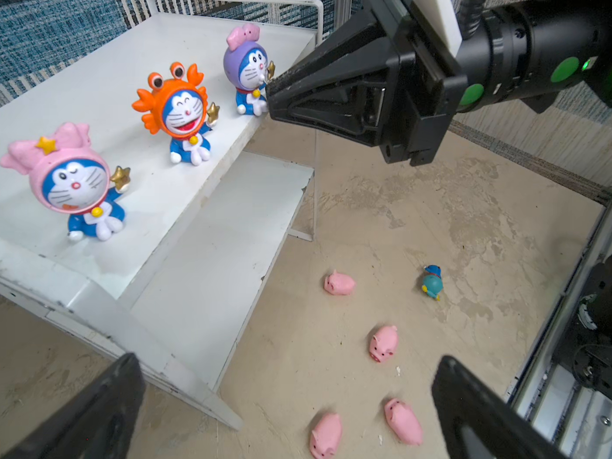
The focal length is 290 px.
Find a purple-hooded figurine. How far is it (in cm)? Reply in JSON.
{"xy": [245, 57], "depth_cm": 17.8}
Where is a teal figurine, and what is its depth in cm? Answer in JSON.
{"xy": [431, 283], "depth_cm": 45.4}
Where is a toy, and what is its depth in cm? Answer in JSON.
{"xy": [68, 172], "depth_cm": 12.2}
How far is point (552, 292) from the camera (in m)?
0.46
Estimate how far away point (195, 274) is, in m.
0.33
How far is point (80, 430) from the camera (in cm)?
6.3
